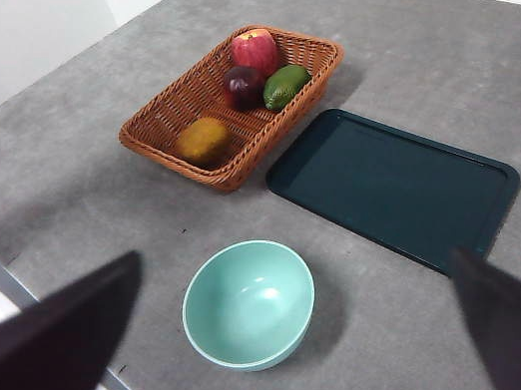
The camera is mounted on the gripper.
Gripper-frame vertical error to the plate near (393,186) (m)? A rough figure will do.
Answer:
0.15 metres down
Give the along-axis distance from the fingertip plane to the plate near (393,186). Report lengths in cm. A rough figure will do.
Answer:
approximately 38 centimetres
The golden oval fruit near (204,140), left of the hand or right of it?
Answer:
left
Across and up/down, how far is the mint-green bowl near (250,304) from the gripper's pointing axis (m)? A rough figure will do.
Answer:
0.05 metres left, 0.23 metres down
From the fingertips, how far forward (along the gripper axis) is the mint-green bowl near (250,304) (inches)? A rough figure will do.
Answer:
approximately 10 inches
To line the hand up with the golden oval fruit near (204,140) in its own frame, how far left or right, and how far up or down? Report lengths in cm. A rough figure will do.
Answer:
11 centimetres left, 11 centimetres down
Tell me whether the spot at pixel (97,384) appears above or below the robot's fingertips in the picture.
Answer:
below
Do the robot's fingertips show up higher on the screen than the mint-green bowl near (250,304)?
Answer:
yes
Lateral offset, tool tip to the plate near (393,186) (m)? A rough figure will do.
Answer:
0.11 metres right
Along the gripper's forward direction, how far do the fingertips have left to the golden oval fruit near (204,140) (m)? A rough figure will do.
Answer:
approximately 0.42 metres
